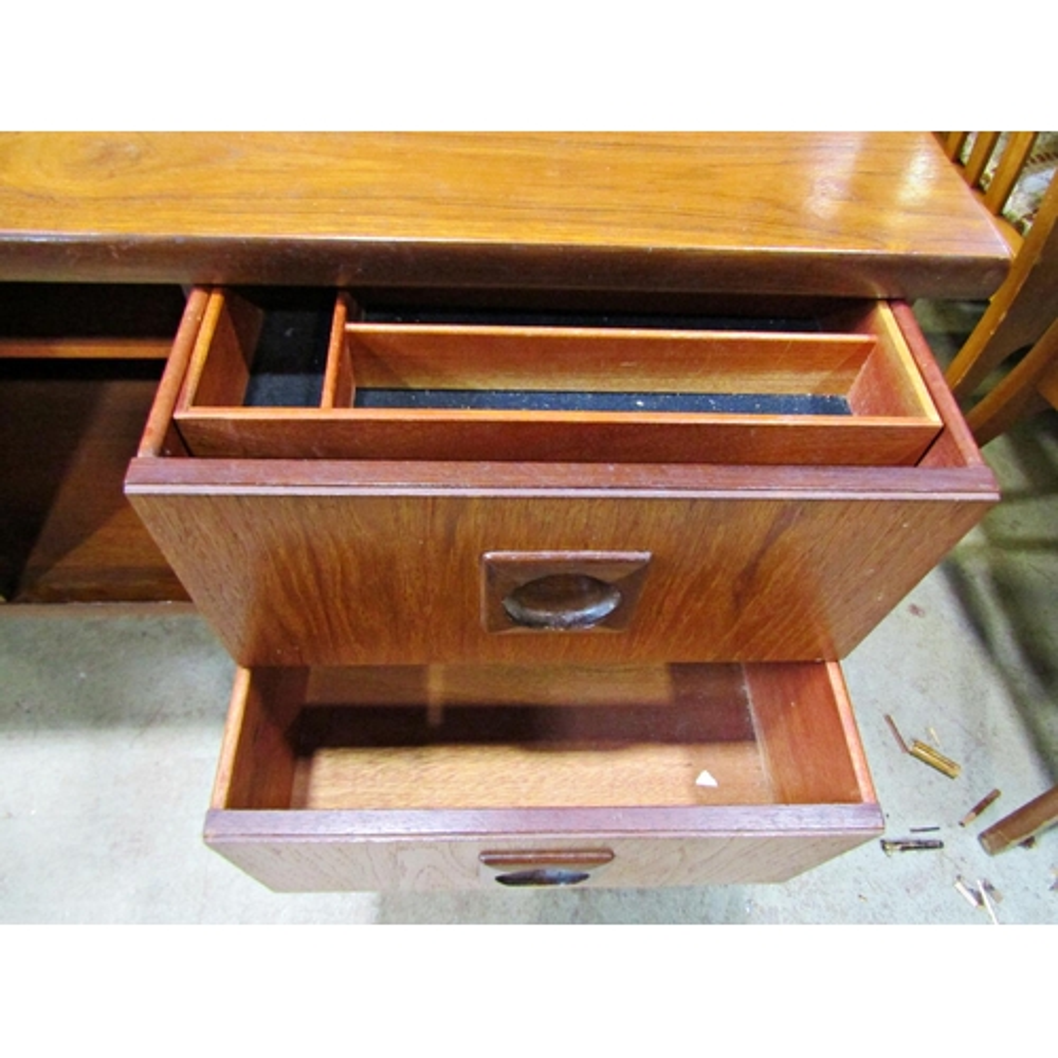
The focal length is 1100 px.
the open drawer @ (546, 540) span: 42.0 cm
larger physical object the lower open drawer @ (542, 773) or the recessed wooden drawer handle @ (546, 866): The lower open drawer
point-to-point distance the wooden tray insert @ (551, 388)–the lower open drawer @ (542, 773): 29.1 cm
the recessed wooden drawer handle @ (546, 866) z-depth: 65.0 cm
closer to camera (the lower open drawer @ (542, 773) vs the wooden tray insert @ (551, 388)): The wooden tray insert
